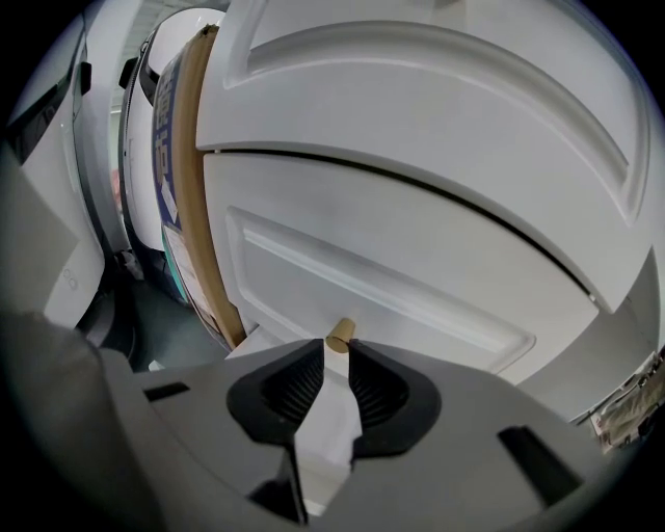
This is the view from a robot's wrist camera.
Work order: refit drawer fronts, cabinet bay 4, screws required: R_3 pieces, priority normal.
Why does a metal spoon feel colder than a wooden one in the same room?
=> Metal conducts heat away from your hand faster than wood does.
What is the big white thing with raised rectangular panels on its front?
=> It is a piece of white furniture with drawer-like panelled fronts.
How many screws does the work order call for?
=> R_3 pieces
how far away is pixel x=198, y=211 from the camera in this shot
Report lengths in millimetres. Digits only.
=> 146
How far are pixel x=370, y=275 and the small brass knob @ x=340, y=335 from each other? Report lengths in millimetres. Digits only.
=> 54
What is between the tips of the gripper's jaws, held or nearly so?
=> A small gold-coloured knob
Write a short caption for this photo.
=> A wrist camera's wide-angle view of a gripper reaching toward white panelled furniture.
